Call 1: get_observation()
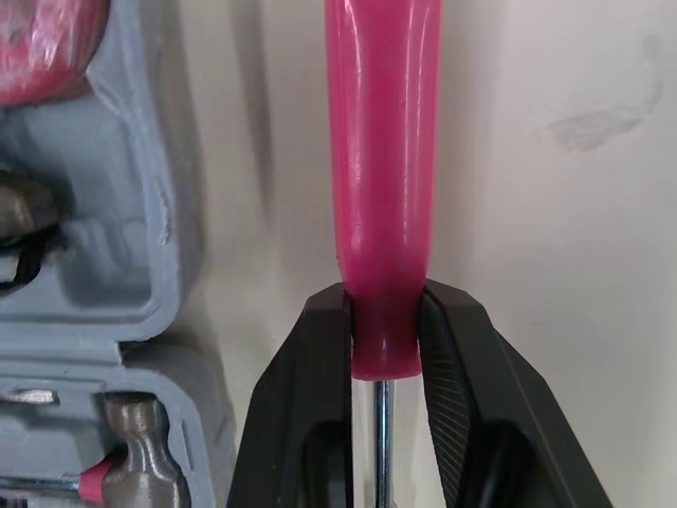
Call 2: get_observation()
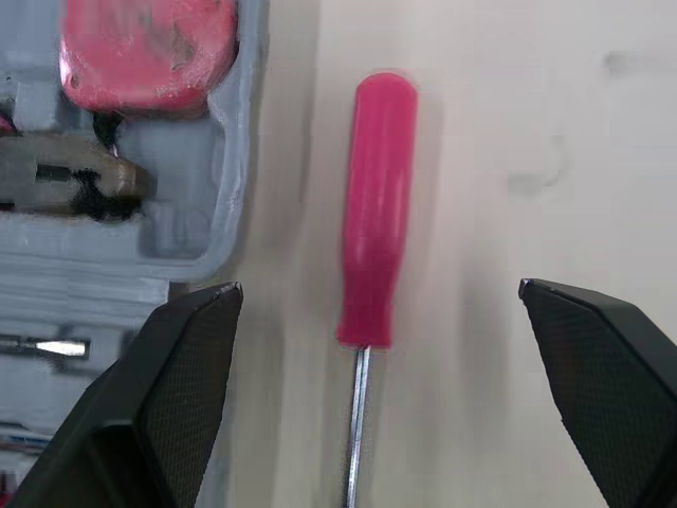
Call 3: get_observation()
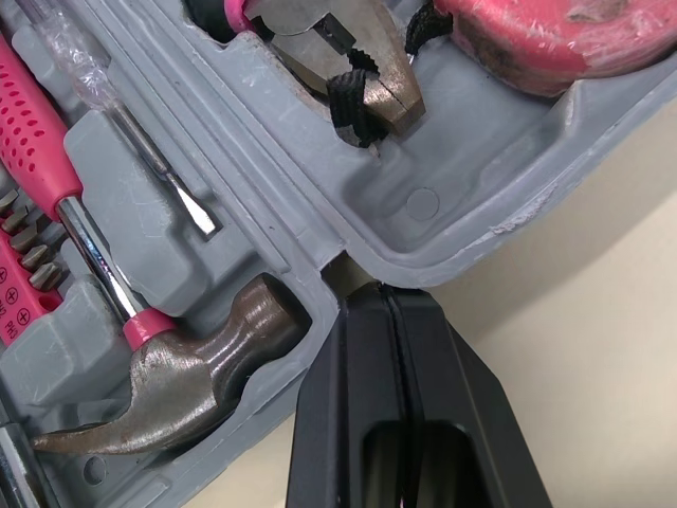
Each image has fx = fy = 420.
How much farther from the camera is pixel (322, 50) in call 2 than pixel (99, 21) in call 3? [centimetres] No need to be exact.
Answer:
3 centimetres
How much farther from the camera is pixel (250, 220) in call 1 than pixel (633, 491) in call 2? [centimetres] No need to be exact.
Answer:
4 centimetres
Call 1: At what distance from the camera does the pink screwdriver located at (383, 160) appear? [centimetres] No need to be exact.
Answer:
8 centimetres
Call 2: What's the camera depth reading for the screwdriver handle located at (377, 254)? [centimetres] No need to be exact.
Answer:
13 centimetres
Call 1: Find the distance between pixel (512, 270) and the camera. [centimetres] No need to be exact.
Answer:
11 centimetres
